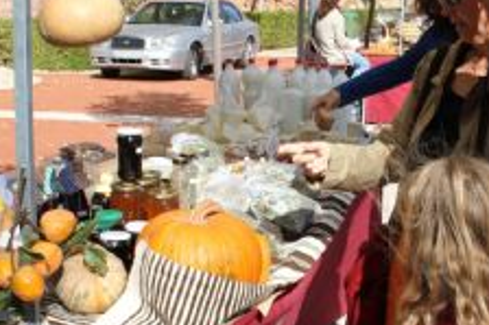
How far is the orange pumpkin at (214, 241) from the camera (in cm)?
222.1
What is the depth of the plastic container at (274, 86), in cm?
425.0
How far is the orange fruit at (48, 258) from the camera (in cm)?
192.8
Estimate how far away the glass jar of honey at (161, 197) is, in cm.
275.7
